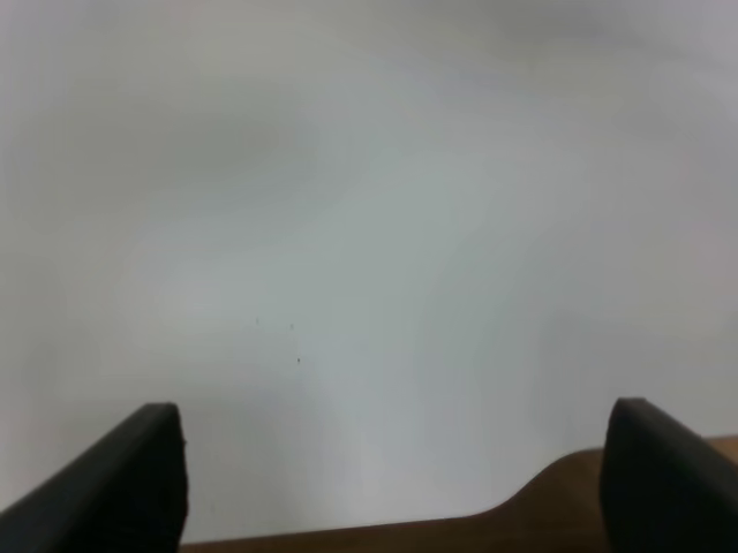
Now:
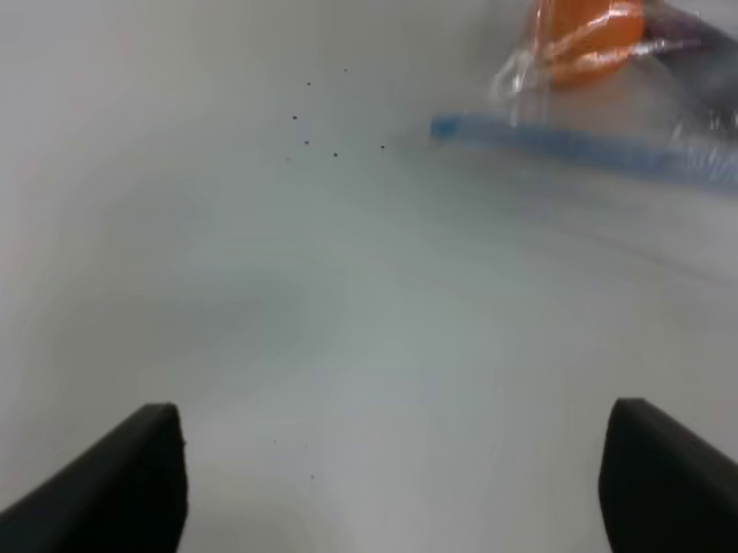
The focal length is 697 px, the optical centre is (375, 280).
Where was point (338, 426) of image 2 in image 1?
[326, 299]
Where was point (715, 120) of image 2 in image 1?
out of view
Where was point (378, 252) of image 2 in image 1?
[371, 94]
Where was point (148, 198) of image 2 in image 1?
[94, 22]
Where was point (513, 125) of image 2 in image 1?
out of view
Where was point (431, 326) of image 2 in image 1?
[431, 185]
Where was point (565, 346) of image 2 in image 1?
[581, 208]
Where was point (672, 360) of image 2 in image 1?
[700, 223]
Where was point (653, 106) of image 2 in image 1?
out of view
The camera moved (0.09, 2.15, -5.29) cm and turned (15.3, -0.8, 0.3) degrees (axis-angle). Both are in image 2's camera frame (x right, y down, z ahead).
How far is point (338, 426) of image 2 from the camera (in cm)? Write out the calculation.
Match in image 1: (326, 299)
Lens distortion: small
Without the rotation = (326, 299) rotated by (-15.3, 0.8, -0.3) degrees = (334, 491)
Disparity in y = 491 - 426 = 65 px
Pixels from centre = 491 - 280 = 211 px
Depth = (focal length * move down - pixels from centre * move ahead) / disparity = (697 * 2.15 - 211 * (-5.29)) / 65 = (1498.55 - (-1116.19)) / 65 = 2614.74 / 65 = 40.2 cm
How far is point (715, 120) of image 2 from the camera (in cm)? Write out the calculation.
Match in image 1: out of view, so can't triangulate
Depth by eye: about 53.2 cm
